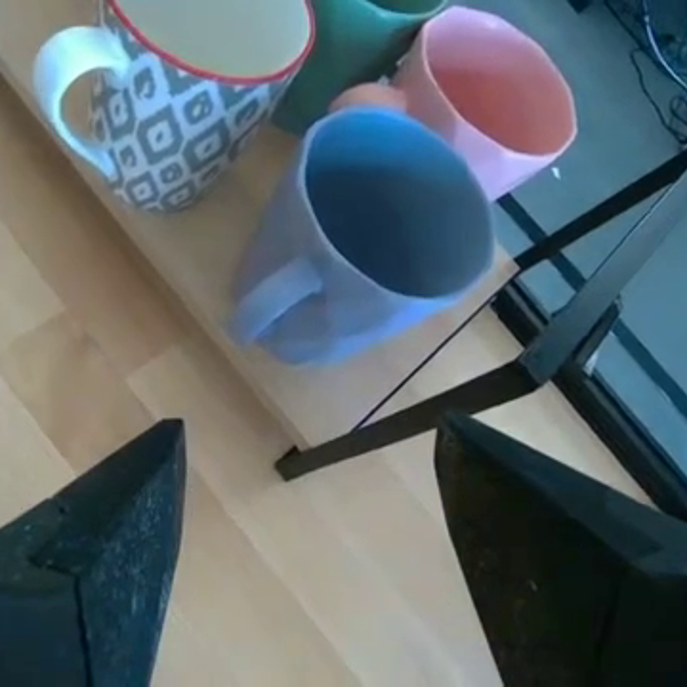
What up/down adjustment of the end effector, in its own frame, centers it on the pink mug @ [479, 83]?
7.0 centimetres up.
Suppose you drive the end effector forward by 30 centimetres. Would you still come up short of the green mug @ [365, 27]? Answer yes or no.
No.
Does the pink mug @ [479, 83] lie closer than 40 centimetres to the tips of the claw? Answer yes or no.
Yes.
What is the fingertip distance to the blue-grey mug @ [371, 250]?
19.7 centimetres.
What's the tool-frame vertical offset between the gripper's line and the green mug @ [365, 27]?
9.3 centimetres up.
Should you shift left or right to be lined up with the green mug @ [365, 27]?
Right.
